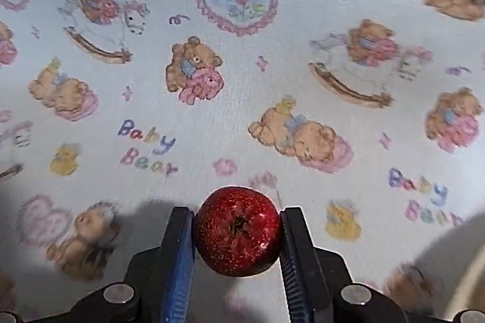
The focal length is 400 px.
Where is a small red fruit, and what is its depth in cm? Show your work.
Location: (237, 221)
Edges: (194, 231), (280, 231)
Size in the image = 280 - 194 = 86 px
Actual size ≈ 2.5 cm
Distance = focal length * actual size / size in the image = 400 * 2.5 / 86 = 11.6 cm
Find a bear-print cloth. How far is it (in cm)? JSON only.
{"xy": [37, 76], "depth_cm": 21.0}
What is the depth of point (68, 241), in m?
0.152
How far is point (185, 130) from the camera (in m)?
0.189
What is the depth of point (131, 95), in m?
0.199
